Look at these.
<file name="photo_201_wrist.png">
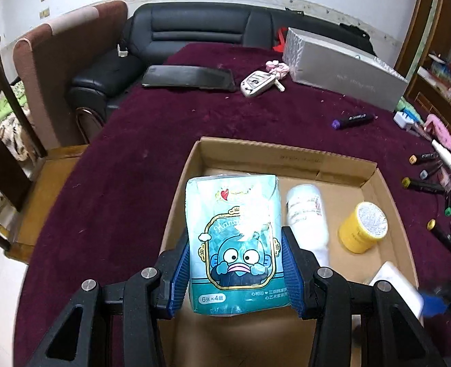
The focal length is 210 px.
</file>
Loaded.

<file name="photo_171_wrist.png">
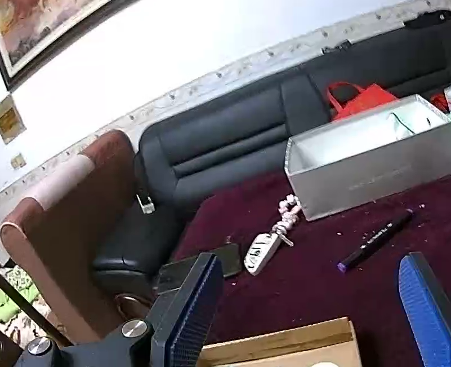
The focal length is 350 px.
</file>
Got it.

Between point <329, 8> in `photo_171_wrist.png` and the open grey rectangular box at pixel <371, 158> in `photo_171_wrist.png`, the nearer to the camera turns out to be the open grey rectangular box at pixel <371, 158> in `photo_171_wrist.png`.
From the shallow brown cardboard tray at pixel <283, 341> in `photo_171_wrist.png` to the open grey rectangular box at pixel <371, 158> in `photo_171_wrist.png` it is 30.7 centimeters.
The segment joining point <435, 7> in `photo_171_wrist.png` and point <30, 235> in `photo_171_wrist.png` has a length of 208.4 centimeters.
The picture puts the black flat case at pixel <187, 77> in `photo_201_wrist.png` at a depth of 31.9 centimeters.
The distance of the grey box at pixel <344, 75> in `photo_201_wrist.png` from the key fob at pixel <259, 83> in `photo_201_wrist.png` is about 19.4 centimeters.
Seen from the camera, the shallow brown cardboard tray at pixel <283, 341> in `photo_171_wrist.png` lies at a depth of 35.3 centimeters.
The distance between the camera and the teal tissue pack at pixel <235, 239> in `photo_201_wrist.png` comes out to 9.5 centimeters.
